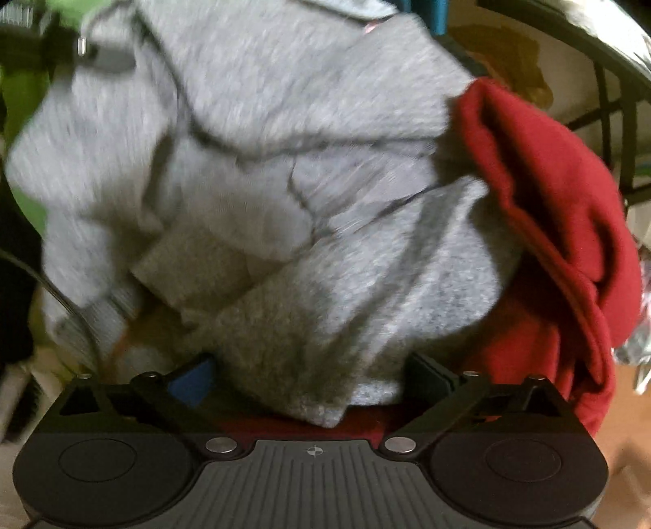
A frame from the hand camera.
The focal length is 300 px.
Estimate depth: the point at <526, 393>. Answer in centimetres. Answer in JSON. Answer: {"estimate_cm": 6.7}
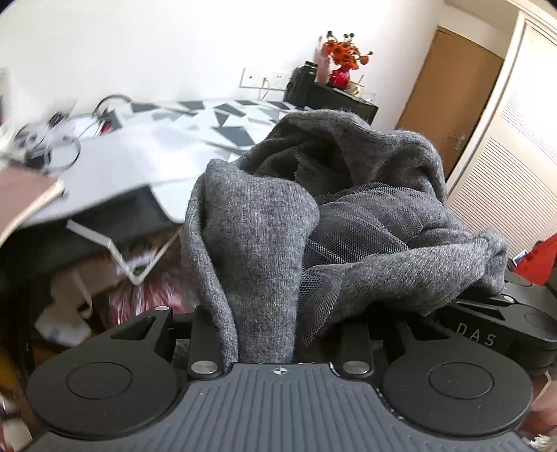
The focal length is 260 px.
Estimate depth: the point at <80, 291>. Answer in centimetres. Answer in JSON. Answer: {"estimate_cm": 51.9}
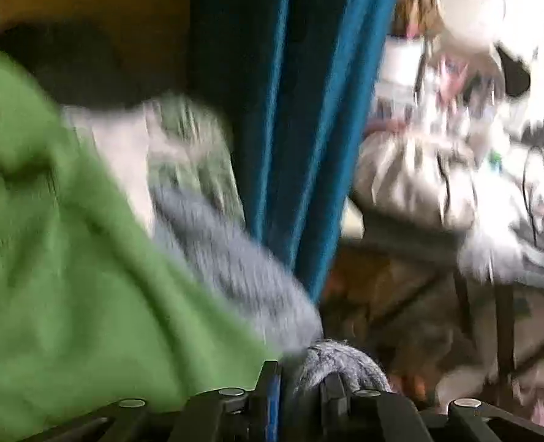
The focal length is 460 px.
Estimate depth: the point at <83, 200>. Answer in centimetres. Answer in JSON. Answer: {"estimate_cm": 23.4}
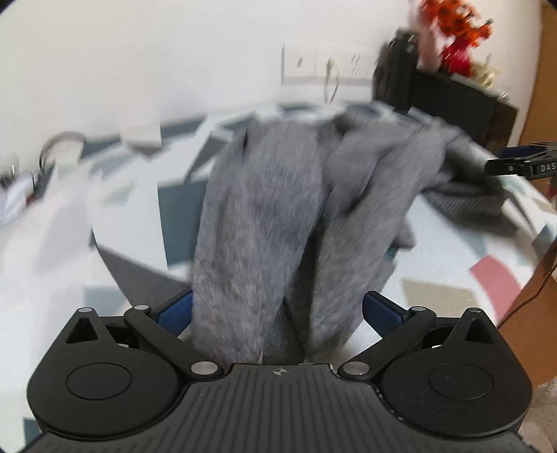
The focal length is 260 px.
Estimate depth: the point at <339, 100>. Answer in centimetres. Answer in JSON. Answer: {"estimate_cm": 65.4}
